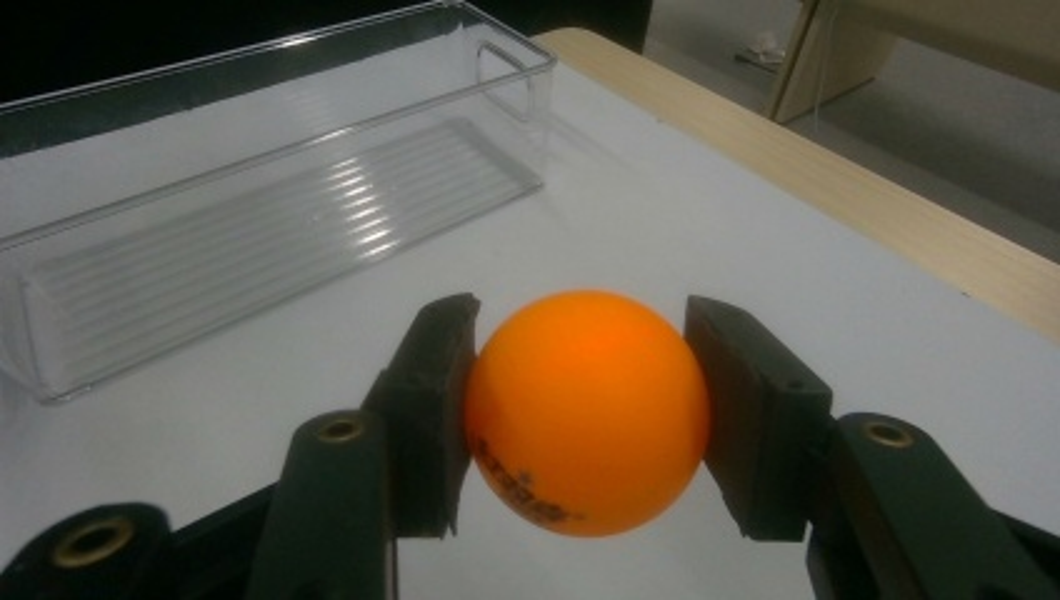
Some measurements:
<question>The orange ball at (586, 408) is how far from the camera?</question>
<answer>7 centimeters.</answer>
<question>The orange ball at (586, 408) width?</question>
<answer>4 centimeters.</answer>
